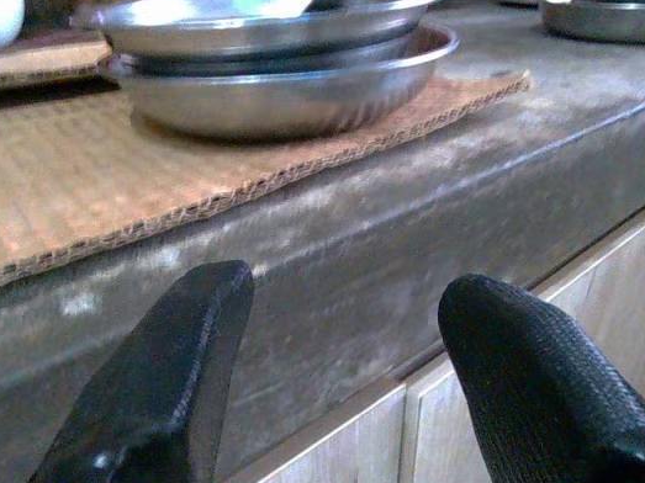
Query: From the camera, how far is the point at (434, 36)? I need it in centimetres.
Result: 22.8
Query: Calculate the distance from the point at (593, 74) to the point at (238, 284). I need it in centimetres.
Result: 30.2
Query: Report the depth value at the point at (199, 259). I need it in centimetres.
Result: 13.7
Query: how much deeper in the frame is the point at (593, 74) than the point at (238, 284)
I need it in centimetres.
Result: 21.2
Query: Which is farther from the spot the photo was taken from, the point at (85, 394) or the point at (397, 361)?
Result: point at (397, 361)
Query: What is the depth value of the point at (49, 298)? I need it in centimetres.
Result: 12.2
